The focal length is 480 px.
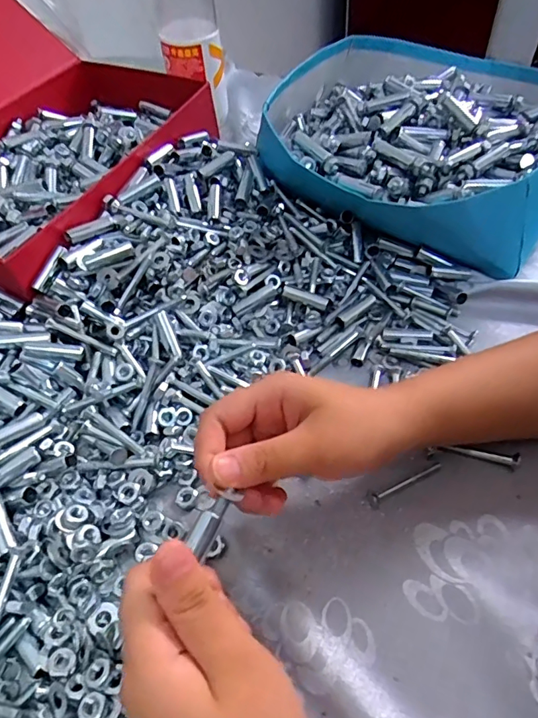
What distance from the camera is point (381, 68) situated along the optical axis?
556 millimetres

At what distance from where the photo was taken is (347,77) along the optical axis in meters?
0.558

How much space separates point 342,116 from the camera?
0.435m

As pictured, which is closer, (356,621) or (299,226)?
(356,621)

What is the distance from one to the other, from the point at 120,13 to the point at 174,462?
4.224ft

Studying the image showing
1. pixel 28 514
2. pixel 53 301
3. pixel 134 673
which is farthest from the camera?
pixel 53 301

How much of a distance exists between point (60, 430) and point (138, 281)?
13.0 cm

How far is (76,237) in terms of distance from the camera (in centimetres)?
39.7

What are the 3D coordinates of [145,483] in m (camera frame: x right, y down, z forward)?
(-0.080, 0.081, 0.318)

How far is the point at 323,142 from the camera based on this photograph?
0.408m

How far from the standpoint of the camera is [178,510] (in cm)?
31.3

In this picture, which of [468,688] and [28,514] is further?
[28,514]

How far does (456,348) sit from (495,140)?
0.196m

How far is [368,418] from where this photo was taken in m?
0.251

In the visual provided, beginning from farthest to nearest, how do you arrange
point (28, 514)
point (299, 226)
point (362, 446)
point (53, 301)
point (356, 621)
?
1. point (299, 226)
2. point (53, 301)
3. point (28, 514)
4. point (356, 621)
5. point (362, 446)

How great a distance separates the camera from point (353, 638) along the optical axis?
0.264 m

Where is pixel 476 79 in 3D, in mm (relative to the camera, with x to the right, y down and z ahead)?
(233, -312, 521)

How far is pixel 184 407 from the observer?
348mm

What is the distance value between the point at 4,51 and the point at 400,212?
460mm

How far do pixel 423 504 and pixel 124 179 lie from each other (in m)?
0.361

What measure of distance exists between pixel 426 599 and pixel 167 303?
278 millimetres

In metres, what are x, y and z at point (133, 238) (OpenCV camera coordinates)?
(-0.112, -0.099, 0.402)
